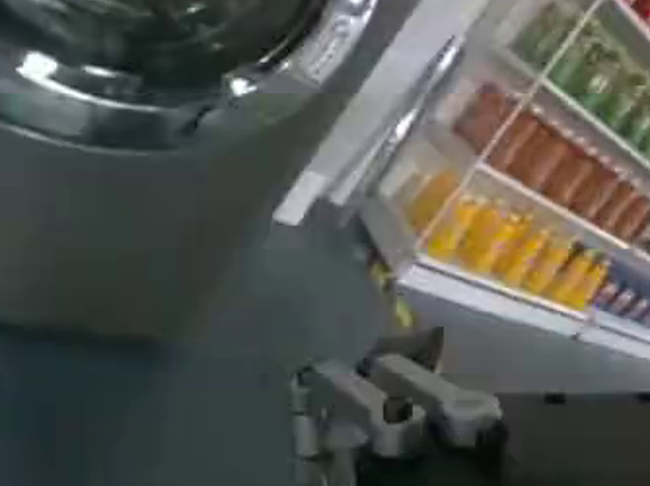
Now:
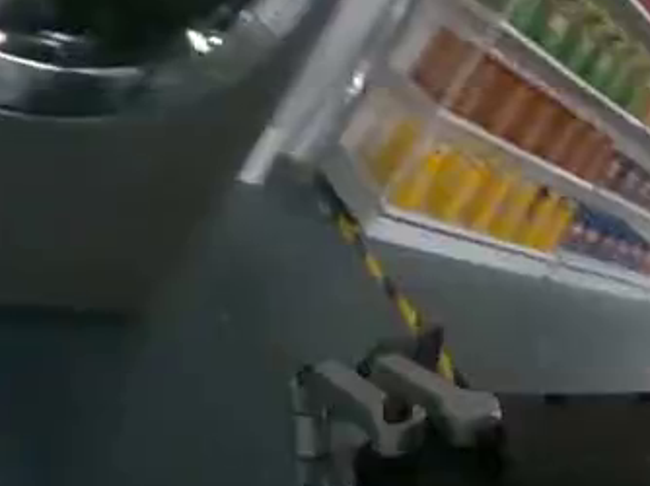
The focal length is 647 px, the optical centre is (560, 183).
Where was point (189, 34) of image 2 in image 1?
[228, 77]
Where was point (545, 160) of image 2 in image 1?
[581, 217]
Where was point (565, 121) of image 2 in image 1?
[602, 179]
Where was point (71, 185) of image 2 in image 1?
[116, 214]
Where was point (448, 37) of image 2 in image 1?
[491, 92]
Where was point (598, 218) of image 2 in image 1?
[633, 279]
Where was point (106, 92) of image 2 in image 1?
[154, 128]
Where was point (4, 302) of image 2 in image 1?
[45, 323]
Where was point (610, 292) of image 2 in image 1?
[642, 356]
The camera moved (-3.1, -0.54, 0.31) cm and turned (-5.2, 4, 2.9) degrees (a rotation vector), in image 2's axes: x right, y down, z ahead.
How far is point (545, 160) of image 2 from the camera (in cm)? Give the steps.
Match in image 1: (581, 217)
Lens distortion: small
Corrected for the turn = (581, 217) rotated by (5.2, -4, -2.9) degrees = (536, 158)
Disparity in x = 536 - 545 = -9 px, too small to triangulate
Estimated depth ≈ 223.5 cm
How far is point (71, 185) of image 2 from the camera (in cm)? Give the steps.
Match in image 1: (116, 214)
Lens distortion: too large to triangulate
Estimated depth ≈ 84.9 cm
